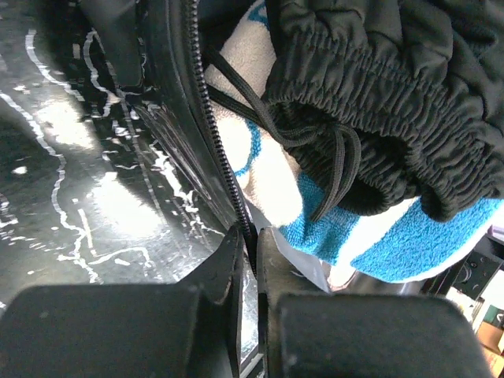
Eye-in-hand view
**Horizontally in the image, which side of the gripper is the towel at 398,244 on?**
right

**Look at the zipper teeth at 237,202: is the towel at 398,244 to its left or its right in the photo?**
right

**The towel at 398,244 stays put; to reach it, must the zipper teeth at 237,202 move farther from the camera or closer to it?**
farther

